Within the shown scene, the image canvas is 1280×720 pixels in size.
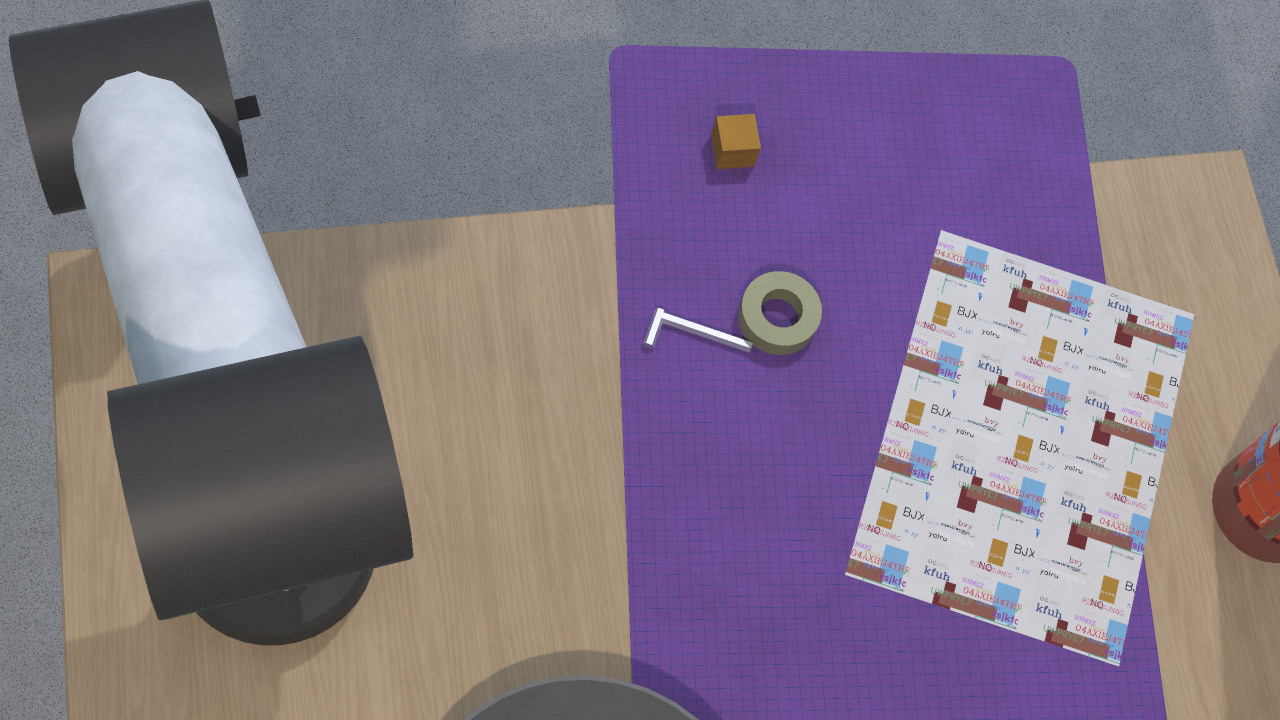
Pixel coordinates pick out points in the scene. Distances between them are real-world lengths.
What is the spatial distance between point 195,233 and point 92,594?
1.497ft

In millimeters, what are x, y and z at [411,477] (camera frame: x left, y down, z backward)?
(166, 85, -1397)

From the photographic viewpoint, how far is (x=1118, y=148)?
7.587 ft

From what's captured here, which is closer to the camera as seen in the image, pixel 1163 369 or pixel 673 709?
pixel 673 709

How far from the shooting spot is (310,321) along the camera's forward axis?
1434 millimetres

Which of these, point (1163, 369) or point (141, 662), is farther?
point (1163, 369)

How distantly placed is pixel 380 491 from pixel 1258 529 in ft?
2.62

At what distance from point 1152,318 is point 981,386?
155mm

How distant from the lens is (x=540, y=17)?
7.514 ft

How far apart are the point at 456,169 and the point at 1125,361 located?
94.5cm

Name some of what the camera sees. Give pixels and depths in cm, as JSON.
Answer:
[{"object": "block", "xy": [735, 141], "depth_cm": 149.5}]

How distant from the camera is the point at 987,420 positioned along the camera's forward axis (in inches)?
57.64

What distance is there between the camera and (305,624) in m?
1.31

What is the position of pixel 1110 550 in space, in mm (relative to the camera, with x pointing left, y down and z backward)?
(-351, 142, -1436)

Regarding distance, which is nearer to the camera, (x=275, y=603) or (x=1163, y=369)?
(x=275, y=603)

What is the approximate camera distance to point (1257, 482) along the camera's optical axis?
54.47 inches

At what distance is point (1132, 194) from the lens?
1554mm

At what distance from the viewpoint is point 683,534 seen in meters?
1.40
